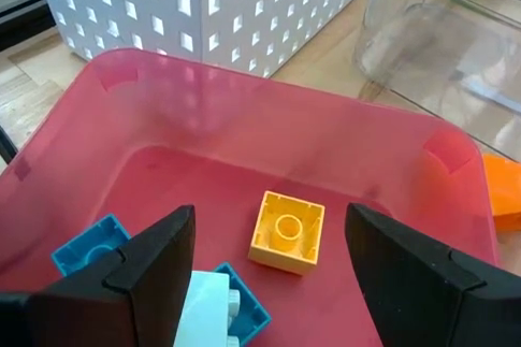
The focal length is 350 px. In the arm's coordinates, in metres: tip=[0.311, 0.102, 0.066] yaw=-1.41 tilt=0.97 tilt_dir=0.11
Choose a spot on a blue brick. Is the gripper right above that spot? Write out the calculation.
Blue brick: at (105, 234)
Going straight down, the gripper lands at: (250, 288)
Error right in the picture ~ -0.070 m
Error up in the picture ~ 0.016 m
Picture right, in the arm's axes = (cos(yaw), sin(yaw)) = (cos(-1.41), sin(-1.41)) = (0.160, -0.987)
Picture up, in the arm's axes = (-sin(yaw), cos(yaw)) = (0.987, 0.160)
Move = error right * picture right + error up * picture up = -0.070 * (0.160, -0.987) + 0.016 * (0.987, 0.160) = (0.005, 0.072) m
New position = tip + move = (0.311, 0.102) + (0.005, 0.072) = (0.316, 0.174) m
Length of the move = sqrt(0.005**2 + 0.072**2) = 0.072 m
Lined up (within 0.02 m)? 0.072 >= 0.02, so no
